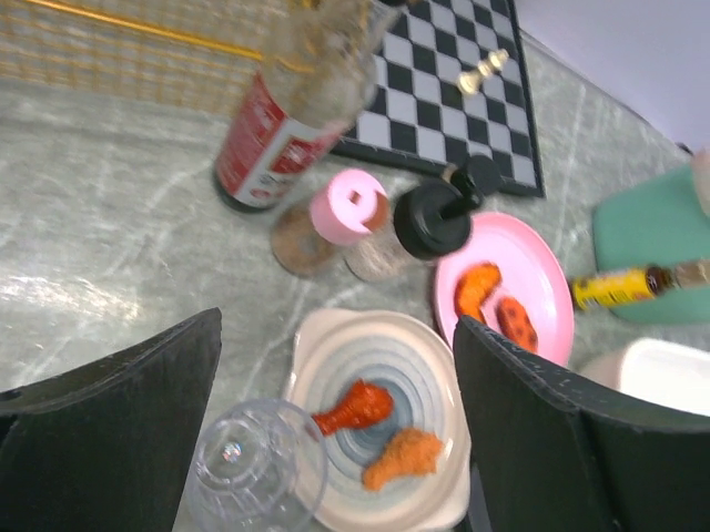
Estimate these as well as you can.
left or right: which way does the orange nugget at pixel [411, 453] go to reach the yellow-labelled bottle at pixel [610, 288]? Answer: Right
To reach the yellow-labelled bottle at pixel [610, 288], does the pink plate at pixel [501, 241] need to go left or right, judging by the image? Answer: Right
Does the width of the yellow-labelled bottle at pixel [610, 288] fall short of 90 millimetres? Answer: Yes
Compared to the orange nugget at pixel [411, 453], is the pink plate at pixel [501, 241] down or up on screen? Answer: Up
Against the orange nugget at pixel [411, 453], is the yellow-labelled bottle at pixel [610, 288] down or up in the picture? Answer: Up
